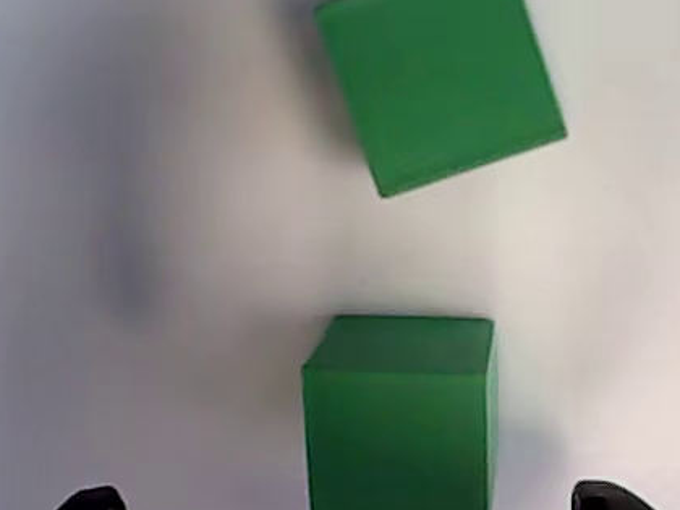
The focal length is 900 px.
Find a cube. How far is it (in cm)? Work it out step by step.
Location: (397, 389)
Opposite edges: (305, 429), (494, 429)
Size in the image = 494 − 305 = 189 px
Real size ≈ 2.2 cm
Distance from the camera = focal length × real size ÷ size in the image = 900 × 2.2 ÷ 189 = 10.5 cm
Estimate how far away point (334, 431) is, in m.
0.103
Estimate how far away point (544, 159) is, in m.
0.118
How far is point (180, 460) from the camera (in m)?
0.132
